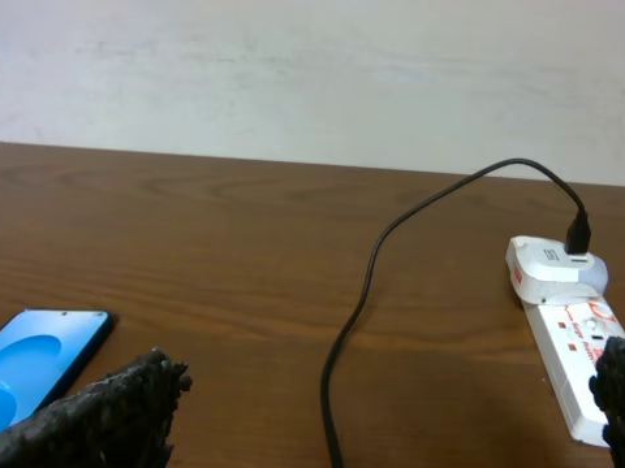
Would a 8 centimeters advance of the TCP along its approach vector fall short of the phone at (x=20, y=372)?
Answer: Yep
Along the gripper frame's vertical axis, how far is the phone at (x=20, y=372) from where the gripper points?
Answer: 13.0 centimeters down
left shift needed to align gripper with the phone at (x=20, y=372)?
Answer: Yep
